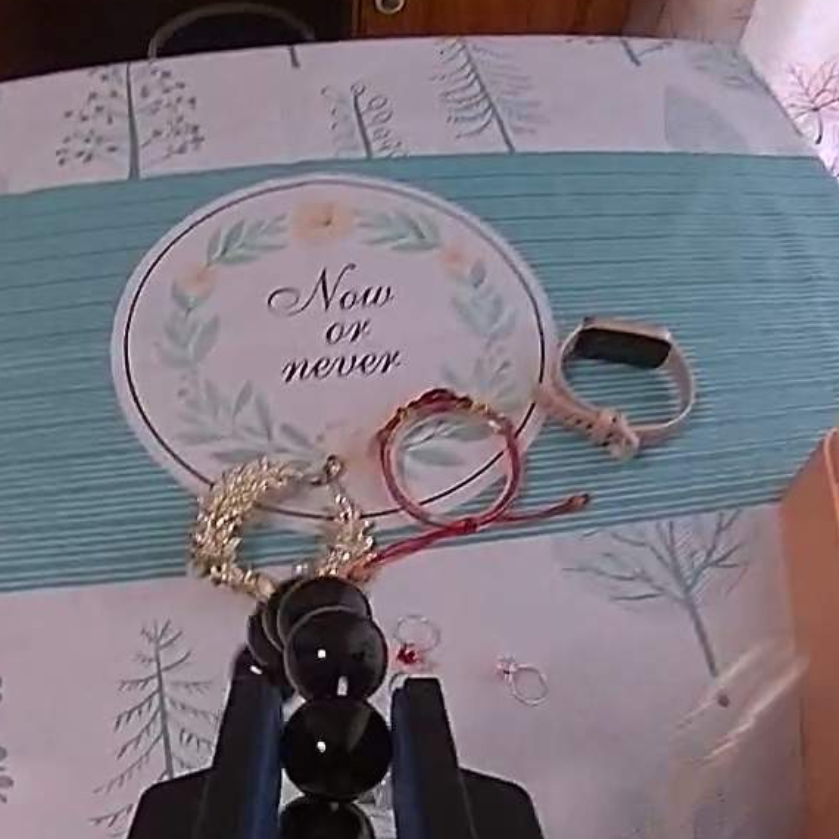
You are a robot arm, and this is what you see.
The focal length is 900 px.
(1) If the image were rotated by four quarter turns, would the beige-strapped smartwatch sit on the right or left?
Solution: right
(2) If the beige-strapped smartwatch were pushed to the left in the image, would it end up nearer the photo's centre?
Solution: yes
